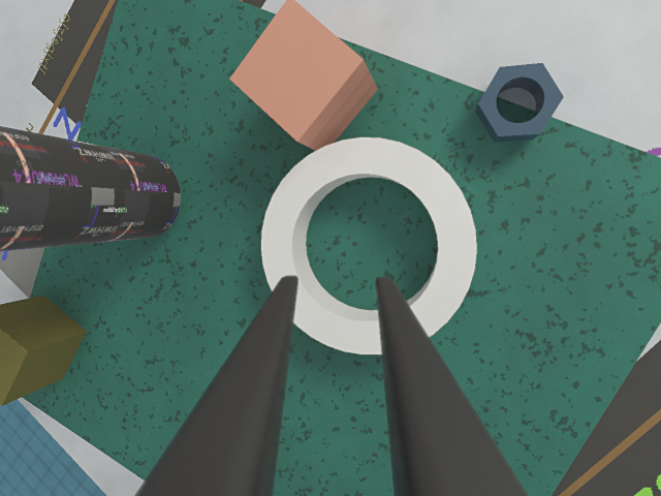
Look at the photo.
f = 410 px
depth at the surface at (x=403, y=90) (meters)	0.22
range to the block at (x=305, y=78) (meters)	0.19
distance from camera to the cube at (x=34, y=346) (meters)	0.25
depth of the can at (x=80, y=192) (meters)	0.18
farther from camera (the surface at (x=193, y=49) vs the nut at (x=525, y=81))	surface at (x=193, y=49)
